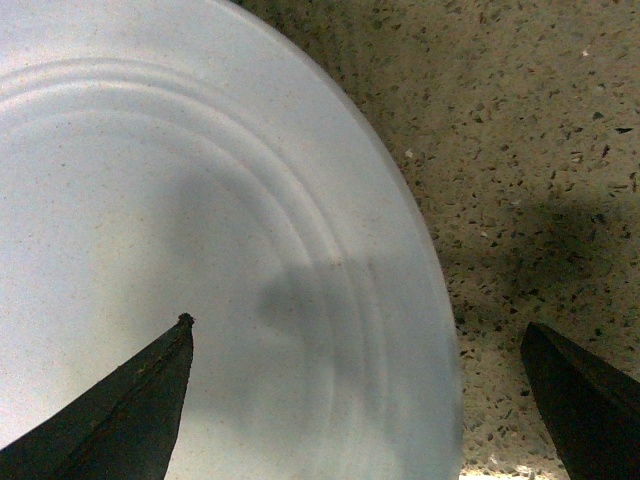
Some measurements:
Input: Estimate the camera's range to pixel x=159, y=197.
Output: Maybe 4.7 inches.
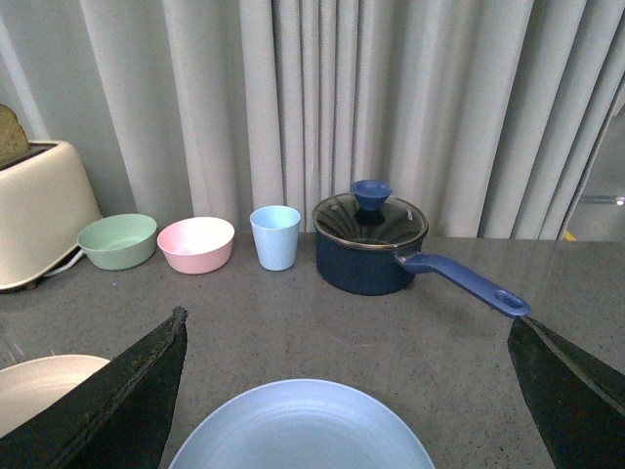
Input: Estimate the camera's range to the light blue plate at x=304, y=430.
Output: Maybe 14.3 inches.
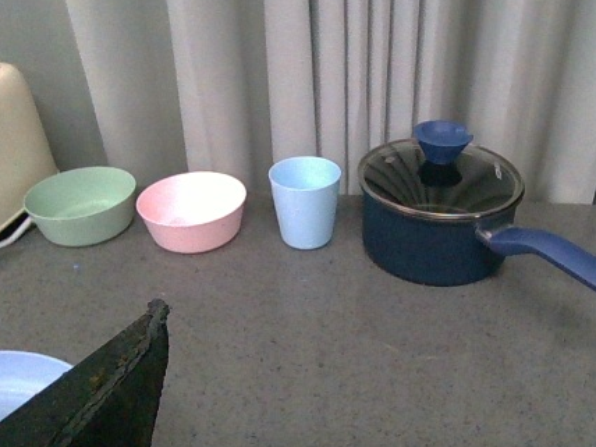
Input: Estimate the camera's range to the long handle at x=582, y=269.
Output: Maybe 15.6 inches.
